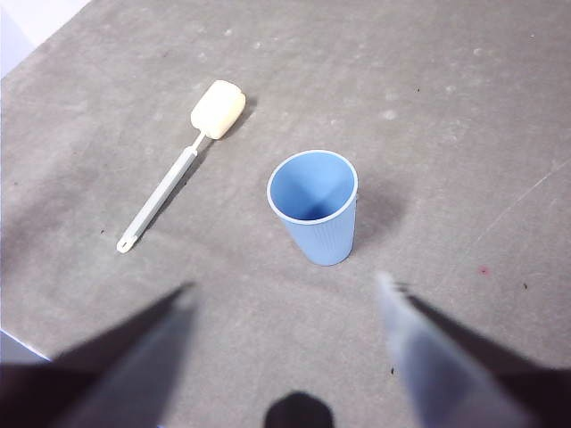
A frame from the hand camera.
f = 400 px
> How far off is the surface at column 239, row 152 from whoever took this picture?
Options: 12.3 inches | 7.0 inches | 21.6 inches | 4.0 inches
21.6 inches
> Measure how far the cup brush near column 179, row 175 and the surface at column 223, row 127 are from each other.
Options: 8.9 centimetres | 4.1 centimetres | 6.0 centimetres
8.9 centimetres
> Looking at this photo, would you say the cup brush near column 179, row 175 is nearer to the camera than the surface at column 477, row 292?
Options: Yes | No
No
